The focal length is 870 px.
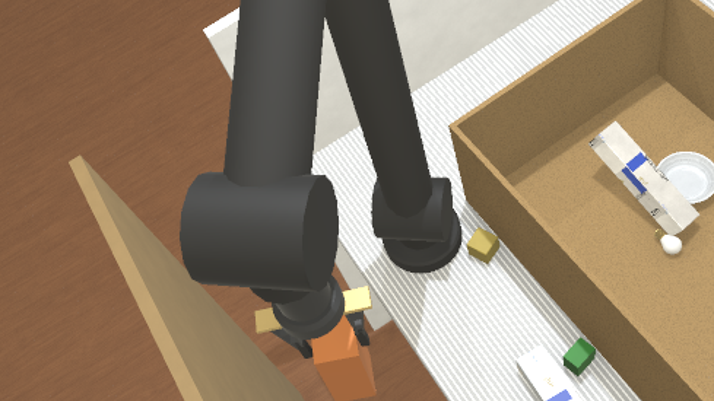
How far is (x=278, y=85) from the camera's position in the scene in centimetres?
71.9

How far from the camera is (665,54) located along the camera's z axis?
1.410 m

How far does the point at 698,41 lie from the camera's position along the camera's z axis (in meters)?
1.304

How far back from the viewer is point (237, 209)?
0.694 meters

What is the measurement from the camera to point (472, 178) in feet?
4.291

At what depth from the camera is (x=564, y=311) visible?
1.295 m

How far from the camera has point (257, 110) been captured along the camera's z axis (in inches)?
28.19

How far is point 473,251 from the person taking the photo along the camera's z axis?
1.356 meters
